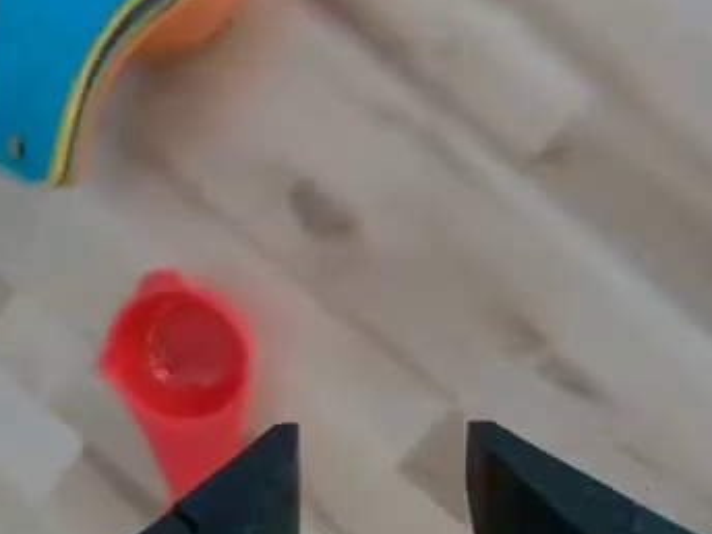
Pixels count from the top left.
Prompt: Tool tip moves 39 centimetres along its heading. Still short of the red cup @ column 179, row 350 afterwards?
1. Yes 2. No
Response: 2. No

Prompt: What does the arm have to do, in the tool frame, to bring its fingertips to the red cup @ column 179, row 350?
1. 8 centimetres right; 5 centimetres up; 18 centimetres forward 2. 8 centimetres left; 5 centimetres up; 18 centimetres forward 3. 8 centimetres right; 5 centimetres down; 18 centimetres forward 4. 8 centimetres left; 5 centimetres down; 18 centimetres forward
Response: 4. 8 centimetres left; 5 centimetres down; 18 centimetres forward

